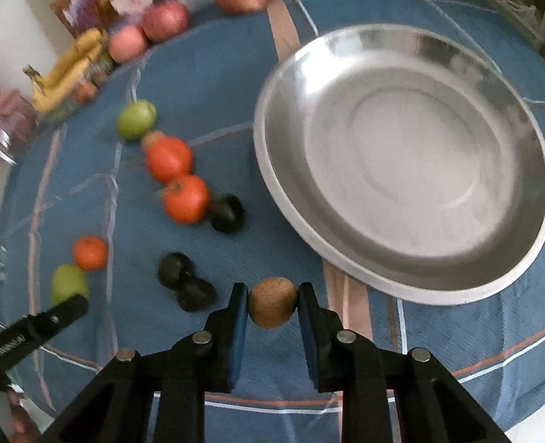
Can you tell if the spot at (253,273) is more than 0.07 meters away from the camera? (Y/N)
Y
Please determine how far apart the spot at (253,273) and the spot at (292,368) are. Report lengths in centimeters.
7
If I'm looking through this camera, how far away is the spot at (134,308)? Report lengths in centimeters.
18
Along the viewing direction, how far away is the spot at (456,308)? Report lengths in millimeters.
120
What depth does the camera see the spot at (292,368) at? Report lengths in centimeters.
14
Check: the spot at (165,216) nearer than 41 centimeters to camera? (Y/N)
Y
